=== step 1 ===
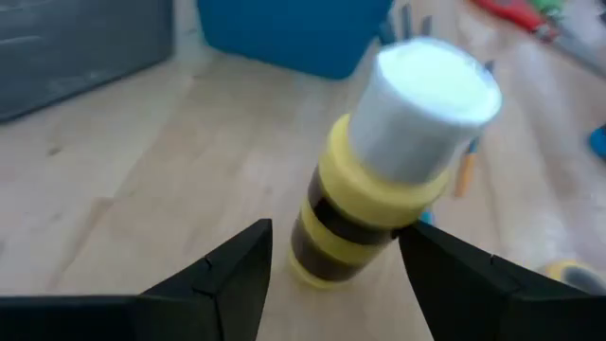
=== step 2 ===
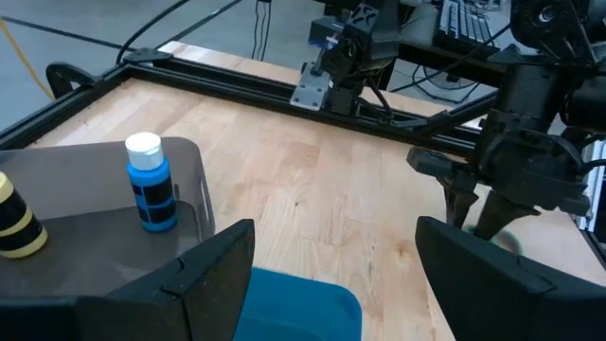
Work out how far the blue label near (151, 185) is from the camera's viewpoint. 0.264 metres, roughly.
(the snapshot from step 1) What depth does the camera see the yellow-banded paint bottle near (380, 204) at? I'd say 0.077 metres.
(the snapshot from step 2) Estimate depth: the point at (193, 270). Looks like 0.068 metres.
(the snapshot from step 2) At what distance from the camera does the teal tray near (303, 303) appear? Estimated at 0.242 metres.
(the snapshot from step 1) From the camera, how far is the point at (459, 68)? It's roughly 0.071 metres from the lens.
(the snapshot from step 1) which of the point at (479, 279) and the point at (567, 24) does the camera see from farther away It would be the point at (567, 24).
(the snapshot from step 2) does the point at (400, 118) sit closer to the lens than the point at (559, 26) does nope
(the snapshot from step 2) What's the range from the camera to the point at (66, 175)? 0.277 metres.
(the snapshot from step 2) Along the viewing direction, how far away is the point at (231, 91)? About 0.508 metres.
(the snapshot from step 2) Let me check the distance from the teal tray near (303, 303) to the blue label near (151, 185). approx 0.162 metres
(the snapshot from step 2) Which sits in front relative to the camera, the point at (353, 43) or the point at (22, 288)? The point at (22, 288) is closer to the camera.
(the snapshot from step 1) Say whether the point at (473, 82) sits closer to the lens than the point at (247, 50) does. yep
